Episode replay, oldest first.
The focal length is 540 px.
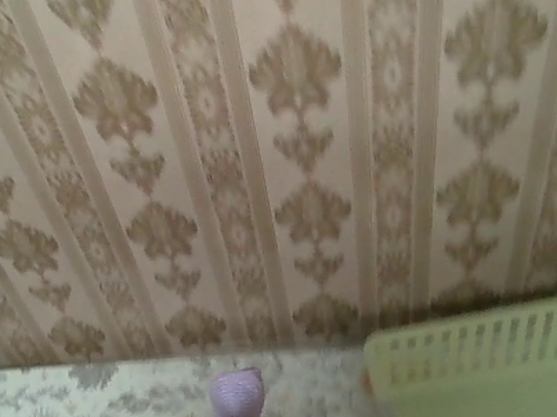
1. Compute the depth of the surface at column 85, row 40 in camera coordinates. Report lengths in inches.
15.5 inches
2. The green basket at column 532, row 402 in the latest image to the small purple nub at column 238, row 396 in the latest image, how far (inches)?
18.6 inches
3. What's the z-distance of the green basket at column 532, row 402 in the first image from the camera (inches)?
19.0 inches
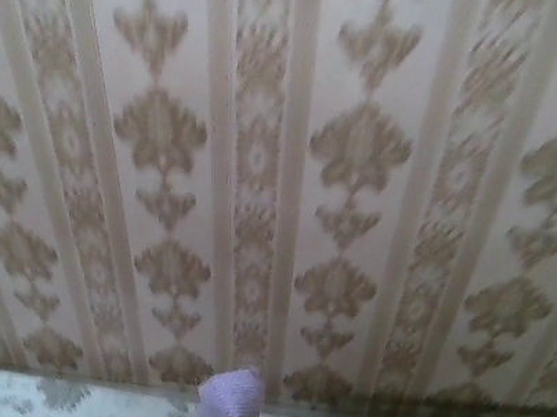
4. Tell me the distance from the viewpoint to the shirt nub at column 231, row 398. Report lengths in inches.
3.7 inches
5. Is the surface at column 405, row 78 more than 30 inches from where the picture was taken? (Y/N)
N
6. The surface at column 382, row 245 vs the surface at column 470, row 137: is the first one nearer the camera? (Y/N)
N
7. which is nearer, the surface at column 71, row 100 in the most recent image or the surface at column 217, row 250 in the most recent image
The surface at column 71, row 100 in the most recent image
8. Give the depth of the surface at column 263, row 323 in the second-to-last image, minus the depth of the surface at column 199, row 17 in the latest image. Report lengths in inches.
9.4 inches
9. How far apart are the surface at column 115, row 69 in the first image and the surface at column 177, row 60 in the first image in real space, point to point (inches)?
1.9 inches
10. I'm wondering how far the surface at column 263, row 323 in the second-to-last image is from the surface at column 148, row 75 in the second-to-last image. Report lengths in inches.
11.5 inches
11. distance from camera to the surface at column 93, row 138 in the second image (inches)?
15.5 inches
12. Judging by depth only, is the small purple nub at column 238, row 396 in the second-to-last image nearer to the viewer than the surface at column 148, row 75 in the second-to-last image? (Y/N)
Y
